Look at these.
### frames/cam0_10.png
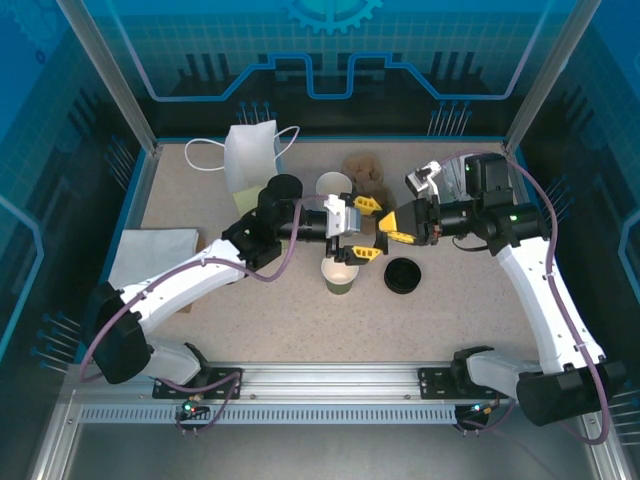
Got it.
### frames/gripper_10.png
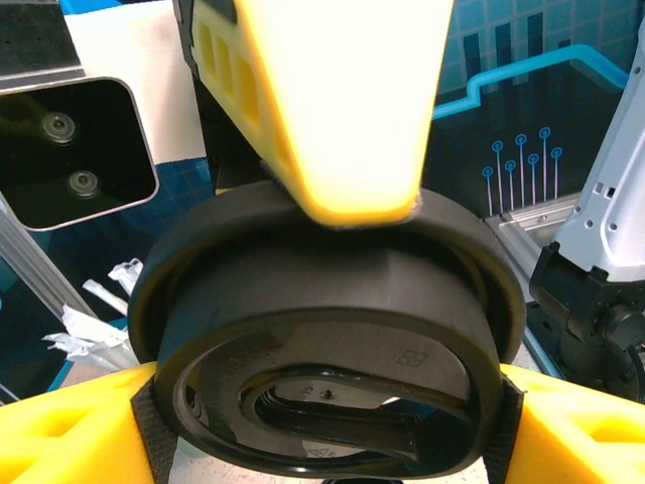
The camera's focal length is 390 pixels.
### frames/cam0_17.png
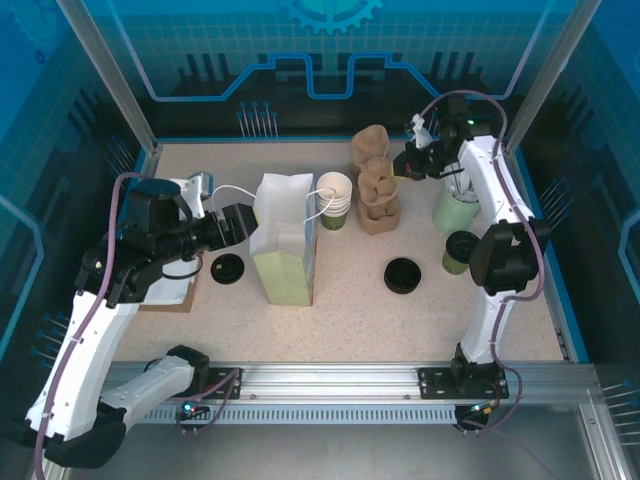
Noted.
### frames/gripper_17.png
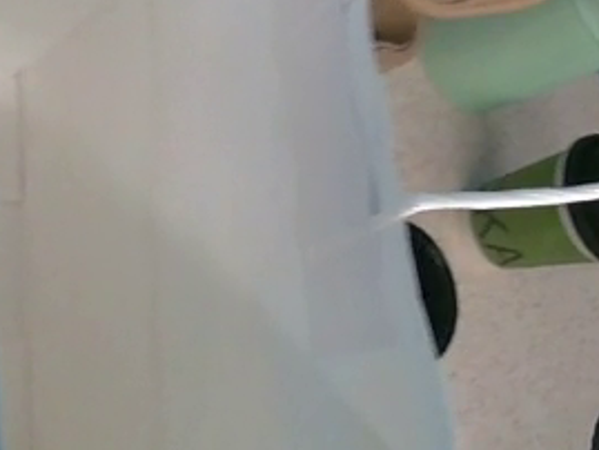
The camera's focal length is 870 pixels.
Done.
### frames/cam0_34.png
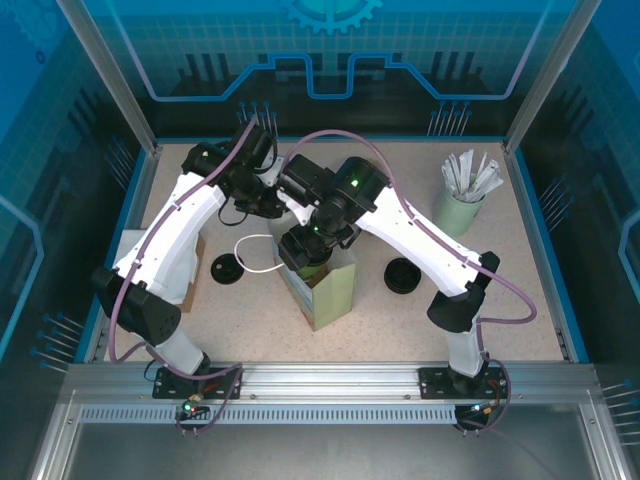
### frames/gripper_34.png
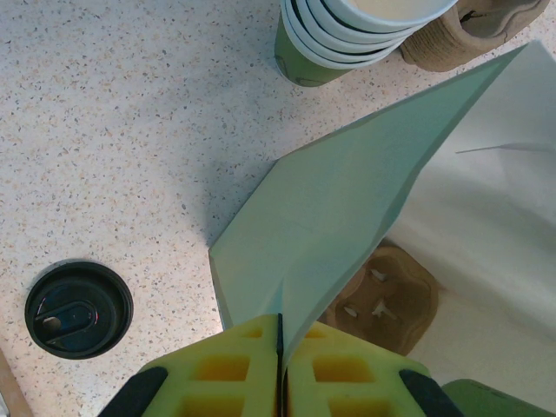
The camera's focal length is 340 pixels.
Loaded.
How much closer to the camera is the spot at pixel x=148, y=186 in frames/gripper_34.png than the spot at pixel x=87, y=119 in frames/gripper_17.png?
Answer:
65 millimetres.
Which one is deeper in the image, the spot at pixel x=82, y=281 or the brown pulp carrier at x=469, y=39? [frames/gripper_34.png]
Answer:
The spot at pixel x=82, y=281.
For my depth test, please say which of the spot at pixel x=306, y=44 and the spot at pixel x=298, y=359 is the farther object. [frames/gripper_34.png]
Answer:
The spot at pixel x=306, y=44.
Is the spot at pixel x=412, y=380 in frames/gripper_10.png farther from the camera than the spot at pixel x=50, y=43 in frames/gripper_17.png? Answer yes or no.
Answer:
No.
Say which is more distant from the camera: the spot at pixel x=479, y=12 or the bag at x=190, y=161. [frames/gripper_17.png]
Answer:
The spot at pixel x=479, y=12.
